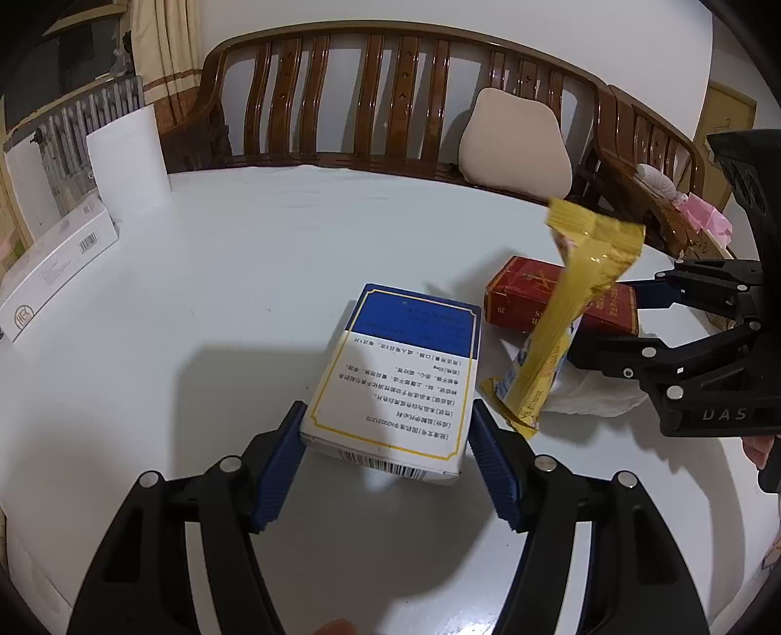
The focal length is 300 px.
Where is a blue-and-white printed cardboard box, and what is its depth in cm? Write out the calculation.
Pixel: (405, 371)
Edges: (327, 366), (472, 398)
Size in the image = sqrt((472 - 327)**2 + (398 - 366)**2) = 148 px
Physical size ~ 5.9 cm
Distance from the camera = focal length * physical size / size in the image = 300 * 5.9 / 148 = 12.0 cm
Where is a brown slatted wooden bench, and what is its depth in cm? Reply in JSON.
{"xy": [391, 98], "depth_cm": 84.3}
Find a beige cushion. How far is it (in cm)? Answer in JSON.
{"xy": [518, 142], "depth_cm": 77.5}
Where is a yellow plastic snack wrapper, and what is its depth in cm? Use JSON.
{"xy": [562, 313], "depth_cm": 10.7}
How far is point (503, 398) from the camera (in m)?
0.14
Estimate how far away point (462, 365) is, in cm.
12.0
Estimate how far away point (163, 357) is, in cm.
14.2
